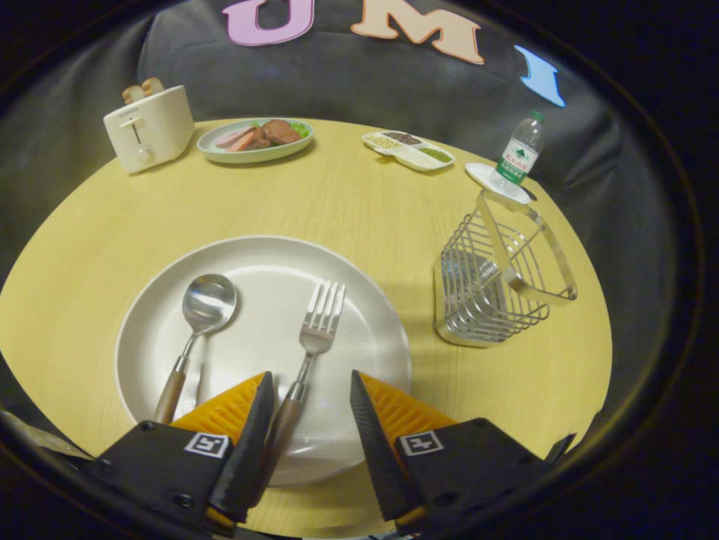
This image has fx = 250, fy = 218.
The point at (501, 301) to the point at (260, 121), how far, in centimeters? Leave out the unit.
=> 54.0
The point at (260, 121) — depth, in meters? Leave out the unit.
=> 0.386
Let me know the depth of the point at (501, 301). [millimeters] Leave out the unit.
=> 222
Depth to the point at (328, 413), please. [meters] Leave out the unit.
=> 0.145
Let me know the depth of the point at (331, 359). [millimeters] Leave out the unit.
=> 171
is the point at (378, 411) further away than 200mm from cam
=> Nope
